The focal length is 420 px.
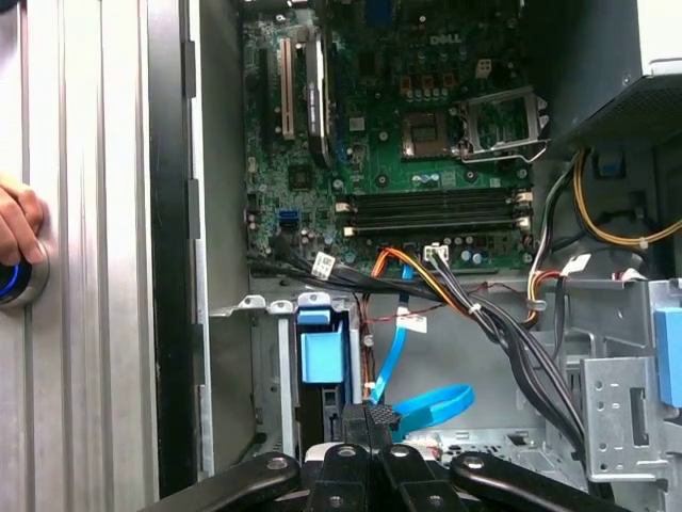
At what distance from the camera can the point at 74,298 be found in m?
0.407

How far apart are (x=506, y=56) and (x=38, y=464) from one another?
0.572 meters

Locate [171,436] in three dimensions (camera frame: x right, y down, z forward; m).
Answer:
(-0.085, 0.089, 0.213)

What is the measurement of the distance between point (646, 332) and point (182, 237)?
0.793ft

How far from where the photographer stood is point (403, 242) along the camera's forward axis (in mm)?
354

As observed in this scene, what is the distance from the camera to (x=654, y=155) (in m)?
0.356

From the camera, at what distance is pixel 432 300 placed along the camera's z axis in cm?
31.2

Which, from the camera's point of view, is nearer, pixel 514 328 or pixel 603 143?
pixel 514 328

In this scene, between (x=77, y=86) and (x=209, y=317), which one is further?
(x=77, y=86)

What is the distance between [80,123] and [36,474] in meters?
0.343

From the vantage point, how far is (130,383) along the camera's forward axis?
398 millimetres

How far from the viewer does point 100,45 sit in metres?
0.416

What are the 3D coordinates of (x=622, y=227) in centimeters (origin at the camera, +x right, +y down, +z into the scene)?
(24.2, -2.8, 35.6)

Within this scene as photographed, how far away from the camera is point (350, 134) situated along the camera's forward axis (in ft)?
1.214

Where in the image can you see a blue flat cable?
[426, 406]

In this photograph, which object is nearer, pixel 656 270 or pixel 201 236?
pixel 201 236

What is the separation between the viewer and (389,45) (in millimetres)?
370

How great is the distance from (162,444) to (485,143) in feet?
1.047
